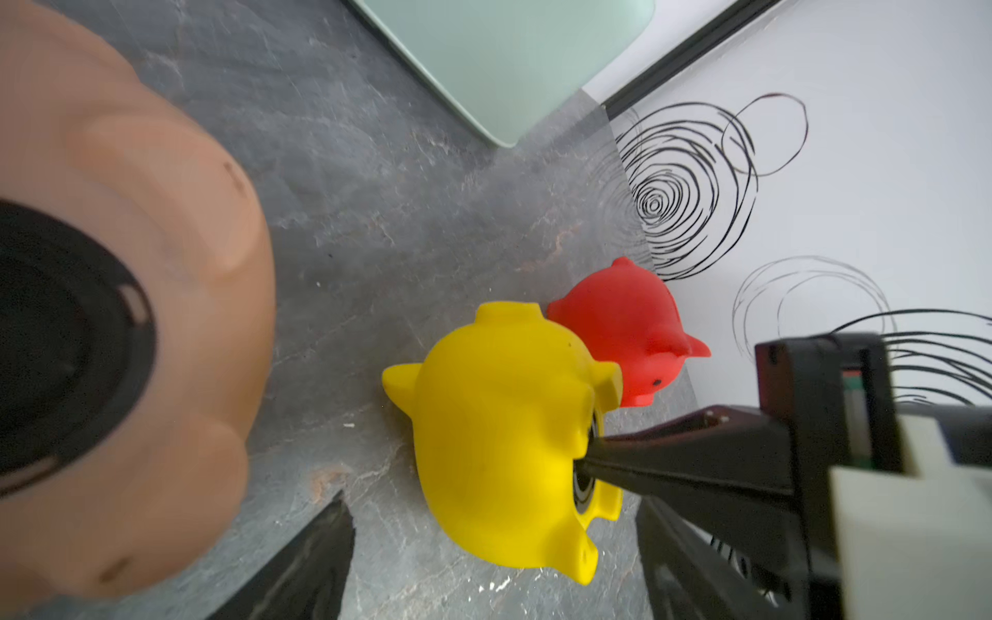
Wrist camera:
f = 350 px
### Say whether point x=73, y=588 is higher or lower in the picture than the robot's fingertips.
lower

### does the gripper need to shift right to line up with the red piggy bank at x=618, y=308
yep

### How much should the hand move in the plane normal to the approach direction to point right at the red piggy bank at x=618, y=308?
right by 10.4 cm; down by 3.9 cm

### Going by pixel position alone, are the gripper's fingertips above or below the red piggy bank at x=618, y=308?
below

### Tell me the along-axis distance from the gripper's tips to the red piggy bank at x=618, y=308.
around 19.6 cm

